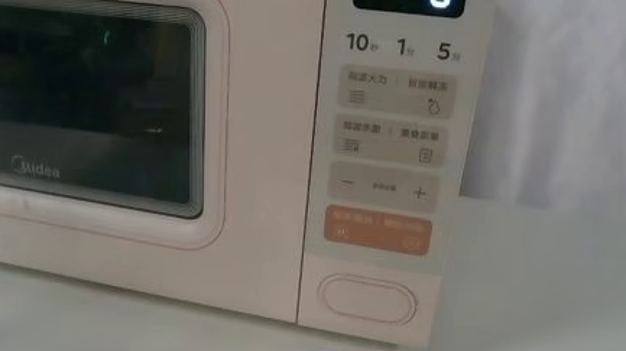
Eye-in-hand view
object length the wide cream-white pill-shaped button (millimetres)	57
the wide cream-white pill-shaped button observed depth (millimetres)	336
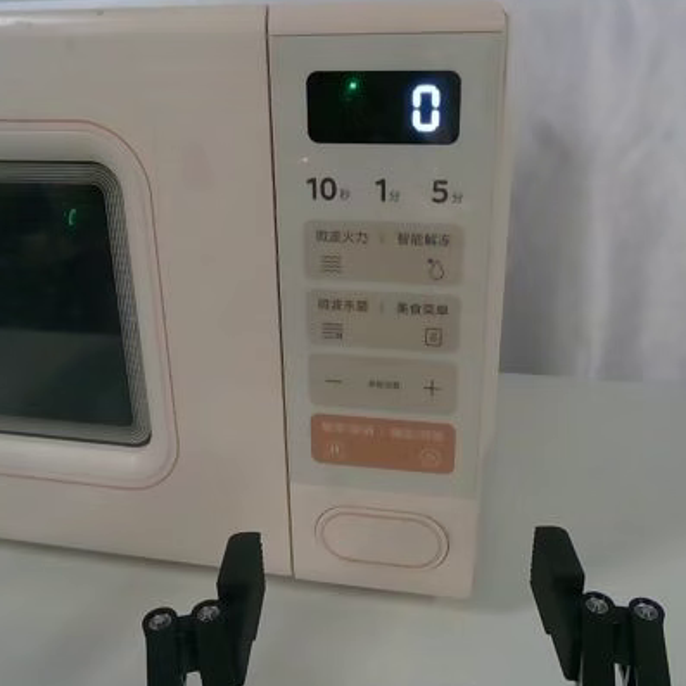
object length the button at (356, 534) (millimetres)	56
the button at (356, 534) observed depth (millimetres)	293
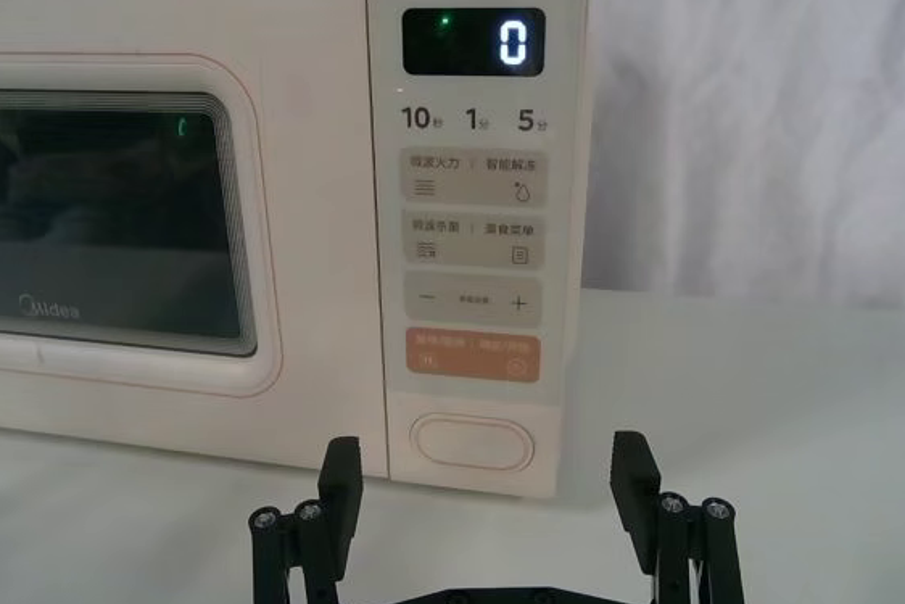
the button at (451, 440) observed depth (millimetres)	293
